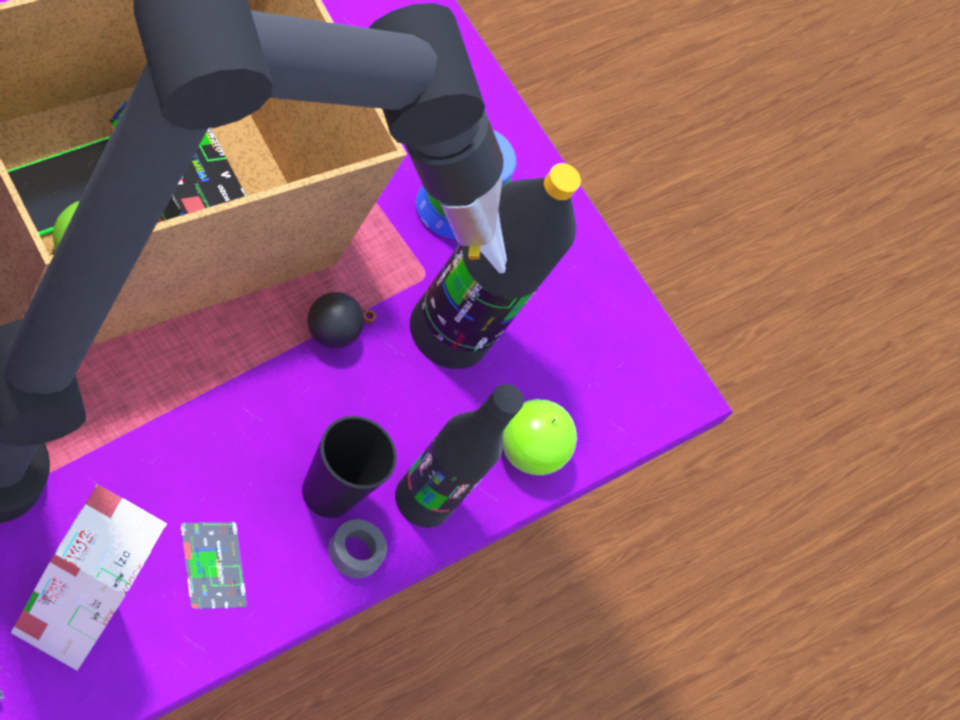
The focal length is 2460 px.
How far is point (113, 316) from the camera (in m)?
2.33
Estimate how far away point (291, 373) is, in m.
2.43
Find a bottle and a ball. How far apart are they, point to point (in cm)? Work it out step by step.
Bottle: pixel (457, 459), depth ≈ 228.8 cm
Ball: pixel (335, 320), depth ≈ 241.6 cm
Offset across the image ≈ 17.9 cm
Depth offset = 241.6 − 228.8 = 12.8 cm
Straight-line distance = √(offset across the image² + depth offset²) = √(17.9² + 12.8²) = 22.0 cm
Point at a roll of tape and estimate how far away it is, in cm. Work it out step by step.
Pixel: (348, 561)
Edge pixels: (339, 571), (375, 526)
Apparent span = √((375 − 339)² + (571 − 526)²) = 58 px
Actual span ≈ 5.8 cm
Depth = focal length × actual span / apparent span = 2460 × 5.8 / 58 = 246.0 cm
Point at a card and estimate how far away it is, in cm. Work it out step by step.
Pixel: (213, 565)
Edge pixels: (208, 523), (219, 607)
Apparent span = √((219 − 208)² + (607 − 523)²) = 85 px
Actual span ≈ 8.3 cm
Depth = focal length × actual span / apparent span = 2460 × 8.3 / 85 = 240.2 cm
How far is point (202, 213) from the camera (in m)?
2.22
